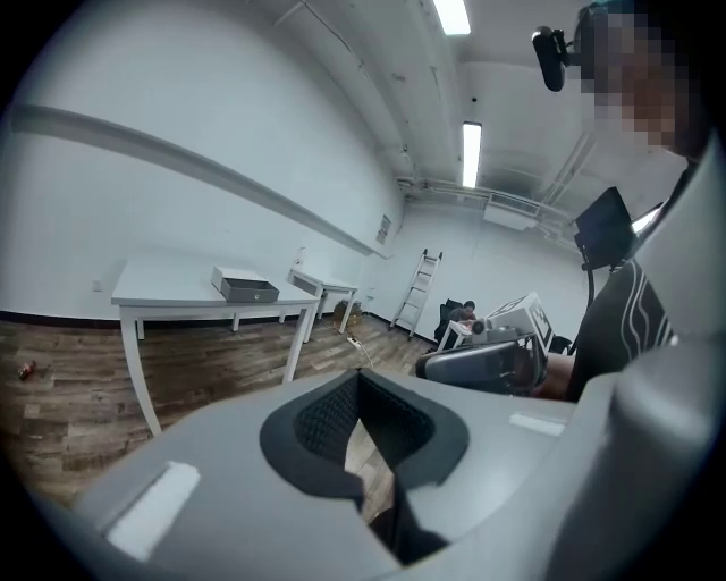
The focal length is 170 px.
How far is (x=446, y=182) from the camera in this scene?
99.34 inches

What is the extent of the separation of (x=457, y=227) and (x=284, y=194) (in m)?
3.292

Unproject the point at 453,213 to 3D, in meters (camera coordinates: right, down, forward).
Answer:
(1.943, -1.607, 3.257)

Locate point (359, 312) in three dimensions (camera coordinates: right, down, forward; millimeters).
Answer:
(-69, 467, 3296)

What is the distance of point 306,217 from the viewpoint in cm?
193.2

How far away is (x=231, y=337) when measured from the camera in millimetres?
1397

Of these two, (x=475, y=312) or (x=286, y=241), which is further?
(x=475, y=312)

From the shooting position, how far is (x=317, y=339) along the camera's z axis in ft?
6.721

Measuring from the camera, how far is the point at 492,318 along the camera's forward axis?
0.196m

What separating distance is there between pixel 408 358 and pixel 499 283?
2.310 meters

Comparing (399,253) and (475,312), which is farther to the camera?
(399,253)

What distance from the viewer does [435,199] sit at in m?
3.393

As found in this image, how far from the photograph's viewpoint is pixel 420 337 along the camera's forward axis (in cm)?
340.3

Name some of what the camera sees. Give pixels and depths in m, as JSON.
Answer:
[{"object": "box", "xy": [245, 283], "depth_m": 0.692}]

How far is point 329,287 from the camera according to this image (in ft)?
6.131

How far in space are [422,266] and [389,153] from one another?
7.346 ft

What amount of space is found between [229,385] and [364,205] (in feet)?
8.951

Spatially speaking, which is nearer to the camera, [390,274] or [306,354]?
[306,354]
